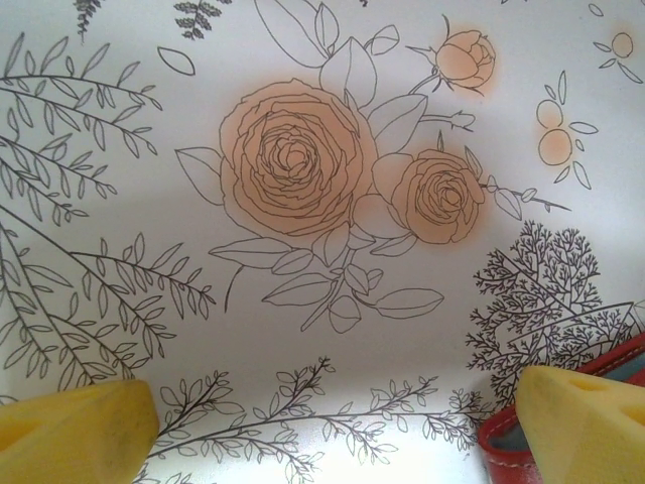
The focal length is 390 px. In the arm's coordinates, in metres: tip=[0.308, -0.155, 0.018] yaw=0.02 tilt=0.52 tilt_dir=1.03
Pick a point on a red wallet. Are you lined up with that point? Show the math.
Red wallet: at (500, 438)
Where the gripper would land: (322, 373)
Error right in the image ≈ 0.054 m
Error up in the image ≈ -0.024 m
Image right, in the arm's axes = (cos(yaw), sin(yaw)) = (cos(0.02), sin(0.02)) = (1.000, 0.020)
Image up, in the arm's axes = (-sin(yaw), cos(yaw)) = (-0.020, 1.000)
Move = error right × image right + error up × image up = 0.054 × (1.000, 0.020) + (-0.024) × (-0.020, 1.000) = (0.054, -0.023) m
Goal = tip + move = (0.308, -0.155) + (0.054, -0.023) = (0.362, -0.178) m
Distance to move = √(0.054² + (-0.023)²) = 0.059 m
Lined up (within 0.02 m)? 0.059 ≥ 0.02, so no
